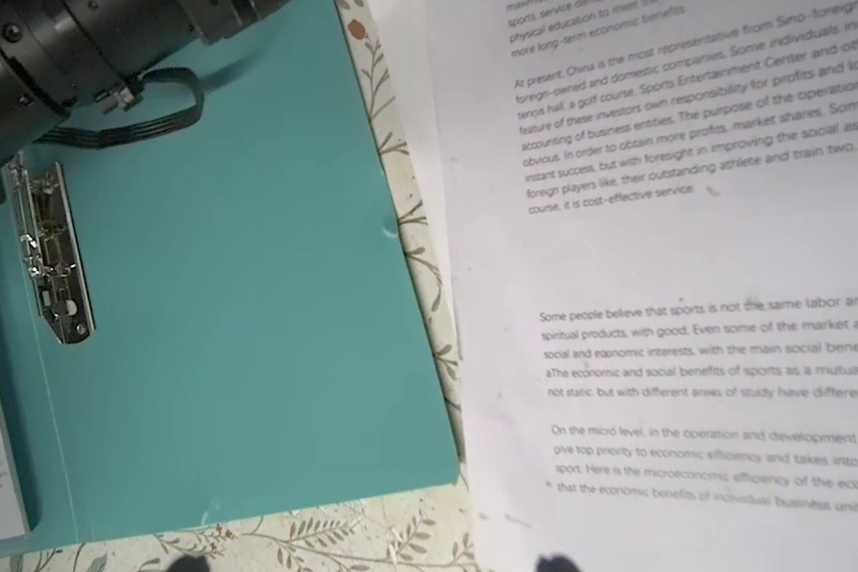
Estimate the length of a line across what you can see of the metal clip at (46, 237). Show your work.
True span ≈ 9.6 cm
Edge pixels: (34, 175), (69, 343)
Span in the image = √((69 − 34)² + (343 − 175)²) = 172 px
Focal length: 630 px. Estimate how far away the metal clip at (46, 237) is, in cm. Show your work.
Depth = focal length × true span / span in the image = 630 × 9.6 / 172 = 35.2 cm
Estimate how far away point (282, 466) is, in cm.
29.2
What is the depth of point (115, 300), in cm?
34.9
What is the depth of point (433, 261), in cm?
25.5
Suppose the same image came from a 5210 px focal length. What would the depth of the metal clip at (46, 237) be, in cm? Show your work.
Depth = focal length × true span / span in the image = 5210 × 9.6 / 172 = 290.8 cm
